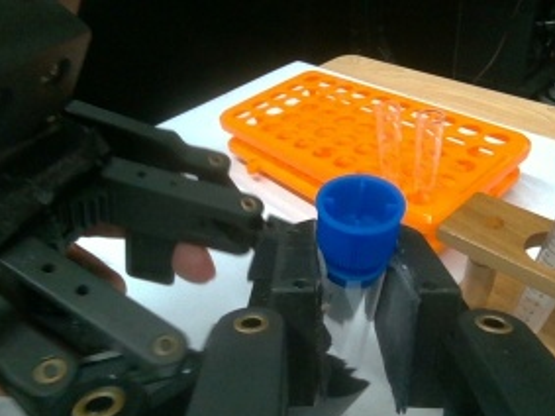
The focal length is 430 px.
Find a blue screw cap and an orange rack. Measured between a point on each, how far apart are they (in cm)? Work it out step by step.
Blue screw cap: pixel (359, 201), depth ≈ 6.9 cm
Orange rack: pixel (301, 128), depth ≈ 36.4 cm
Offset in the image plane ≈ 8.6 cm
Depth offset = 36.4 - 6.9 = 29.5 cm
Distance = sqrt(offset in the image plane^2 + depth offset^2) = sqrt(8.6^2 + 29.5^2) = 30.7 cm
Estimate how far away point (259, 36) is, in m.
1.31
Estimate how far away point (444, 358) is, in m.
0.07
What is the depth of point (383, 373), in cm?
23.7
